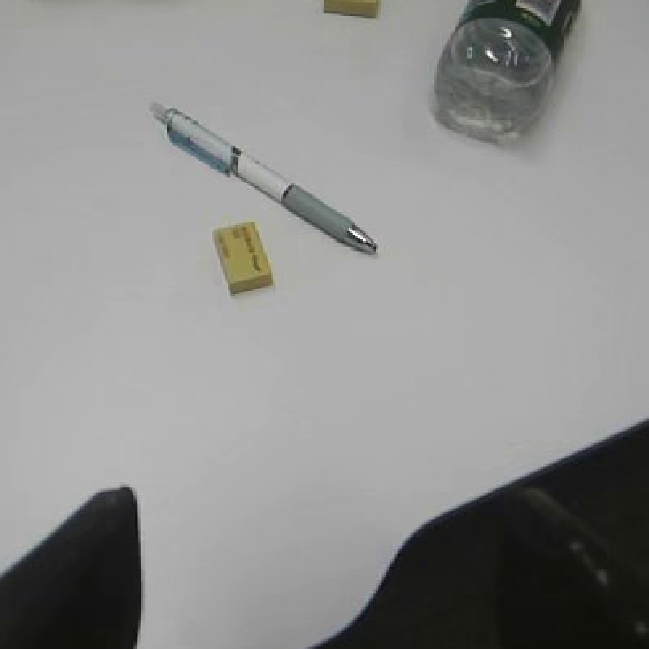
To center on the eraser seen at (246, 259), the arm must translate left.
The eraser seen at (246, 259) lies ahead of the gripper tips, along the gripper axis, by 266 mm.
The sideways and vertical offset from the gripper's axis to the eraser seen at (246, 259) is 29 mm left and 30 mm down.
